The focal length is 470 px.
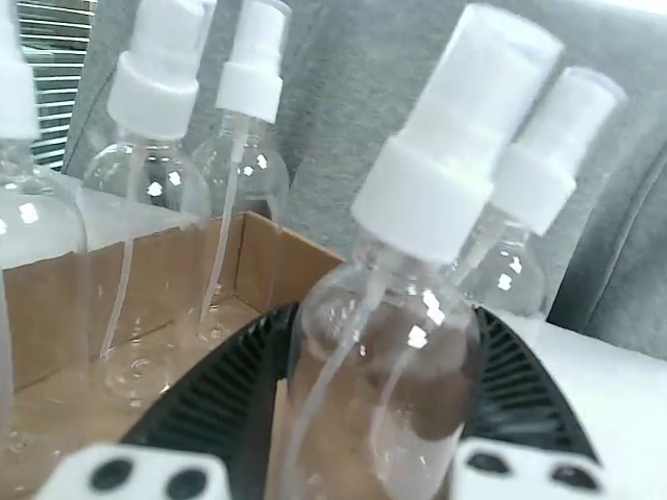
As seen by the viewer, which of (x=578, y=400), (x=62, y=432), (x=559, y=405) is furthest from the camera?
(x=578, y=400)

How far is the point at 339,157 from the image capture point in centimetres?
29.9

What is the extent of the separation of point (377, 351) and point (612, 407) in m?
0.19

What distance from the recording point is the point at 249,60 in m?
0.17

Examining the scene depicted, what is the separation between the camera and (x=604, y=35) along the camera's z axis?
0.757ft

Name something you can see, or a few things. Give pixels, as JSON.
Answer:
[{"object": "clear bottle", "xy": [386, 354]}, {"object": "box", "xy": [272, 266]}]

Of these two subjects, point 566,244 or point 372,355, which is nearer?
point 372,355

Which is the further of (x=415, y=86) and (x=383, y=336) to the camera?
(x=415, y=86)

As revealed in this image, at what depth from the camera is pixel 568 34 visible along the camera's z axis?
235 millimetres

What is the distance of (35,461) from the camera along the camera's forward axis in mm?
147

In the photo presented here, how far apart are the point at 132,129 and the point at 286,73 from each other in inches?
6.09

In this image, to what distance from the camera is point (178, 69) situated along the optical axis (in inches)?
6.05

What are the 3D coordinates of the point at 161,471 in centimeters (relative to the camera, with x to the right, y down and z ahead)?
(-2.8, 3.5, 7.4)

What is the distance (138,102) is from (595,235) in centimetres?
27.5

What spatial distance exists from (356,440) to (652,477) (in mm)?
163

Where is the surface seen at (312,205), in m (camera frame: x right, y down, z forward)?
(-0.020, -0.030, 0.317)

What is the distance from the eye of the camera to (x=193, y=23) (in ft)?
0.48

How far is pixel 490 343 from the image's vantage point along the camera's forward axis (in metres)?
0.11
